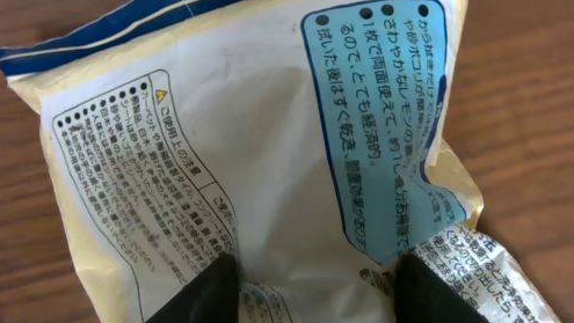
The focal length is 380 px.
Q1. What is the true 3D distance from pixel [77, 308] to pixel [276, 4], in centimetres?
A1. About 10.9 cm

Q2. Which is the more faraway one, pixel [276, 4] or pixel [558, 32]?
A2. Pixel [558, 32]

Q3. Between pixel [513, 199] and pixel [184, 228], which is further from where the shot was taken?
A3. Pixel [513, 199]

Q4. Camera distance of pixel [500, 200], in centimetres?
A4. About 12.6 cm

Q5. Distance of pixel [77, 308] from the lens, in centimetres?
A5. About 12.2 cm

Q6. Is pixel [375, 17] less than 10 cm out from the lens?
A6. Yes

